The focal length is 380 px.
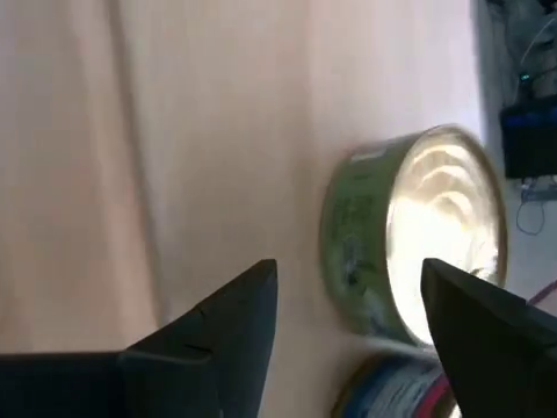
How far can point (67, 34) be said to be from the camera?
231mm

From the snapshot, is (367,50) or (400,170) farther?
(367,50)

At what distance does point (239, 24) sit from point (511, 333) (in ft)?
0.373

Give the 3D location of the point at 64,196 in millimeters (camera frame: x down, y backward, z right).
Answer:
(-7, -226, -120)

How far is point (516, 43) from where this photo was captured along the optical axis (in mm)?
2474

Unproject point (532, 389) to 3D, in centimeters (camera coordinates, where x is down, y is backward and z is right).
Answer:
(2.9, -5.6, 4.1)

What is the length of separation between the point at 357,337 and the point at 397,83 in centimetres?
11.5

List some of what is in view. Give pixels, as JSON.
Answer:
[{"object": "silver lid", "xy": [417, 233]}]

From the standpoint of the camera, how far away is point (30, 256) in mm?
216

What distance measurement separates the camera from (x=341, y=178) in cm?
14.4

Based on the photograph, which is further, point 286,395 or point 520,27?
point 520,27

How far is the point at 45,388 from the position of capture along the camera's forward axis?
0.038 metres

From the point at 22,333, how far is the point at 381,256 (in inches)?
7.81

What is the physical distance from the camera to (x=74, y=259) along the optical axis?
0.748 feet

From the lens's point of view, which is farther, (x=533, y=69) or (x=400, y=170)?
(x=533, y=69)

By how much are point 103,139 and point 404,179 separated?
188 millimetres

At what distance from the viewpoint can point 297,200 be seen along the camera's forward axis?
133mm

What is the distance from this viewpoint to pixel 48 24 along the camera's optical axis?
0.740 ft
